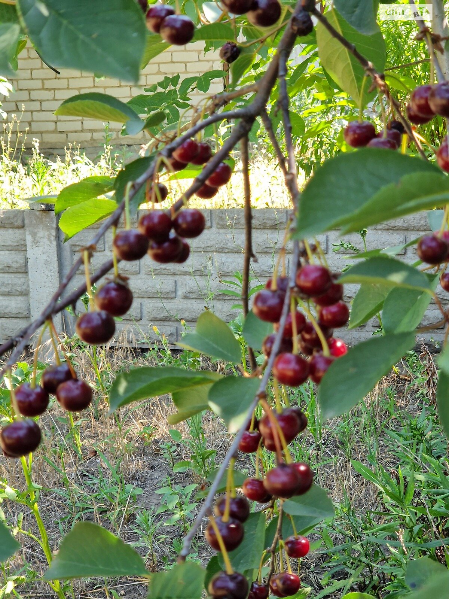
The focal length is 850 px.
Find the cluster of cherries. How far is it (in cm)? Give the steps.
Pixel: (305, 329)
Endpoints: (298, 385), (309, 264)
Size in pixels = sqrt((309 - 298)^2 + (385 - 264)^2) = 121 px
True size ≈ 6.3 cm
Distance from the camera = focal length * true size / size in pixels = 850 * 6.3 / 121 = 44.3 cm
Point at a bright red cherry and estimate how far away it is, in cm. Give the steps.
Pixel: (282, 481)
Endpoints: (265, 486), (299, 476)
Size in pixels = sqrt((299 - 265)^2 + (486 - 476)^2) = 35 px
True size ≈ 1.8 cm
Distance from the camera = focal length * true size / size in pixels = 850 * 1.8 / 35 = 43.7 cm
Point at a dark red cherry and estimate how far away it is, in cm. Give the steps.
Pixel: (95, 327)
Endpoints: (75, 329), (115, 325)
Size in pixels = sqrt((115 - 75)^2 + (329 - 325)^2) = 40 px
True size ≈ 2.2 cm
Distance from the camera = focal length * true size / size in pixels = 850 * 2.2 / 40 = 46.8 cm
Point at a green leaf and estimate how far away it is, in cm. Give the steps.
Pixel: (352, 186)
Endpoints: (299, 215), (427, 161)
Size in pixels = sqrt((427 - 299)^2 + (215 - 161)^2) = 139 px
True size ≈ 5.9 cm
Distance from the camera = focal length * true size / size in pixels = 850 * 5.9 / 139 = 36.1 cm
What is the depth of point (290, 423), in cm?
44.1
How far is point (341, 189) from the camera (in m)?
0.358
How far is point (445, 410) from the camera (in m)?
0.481
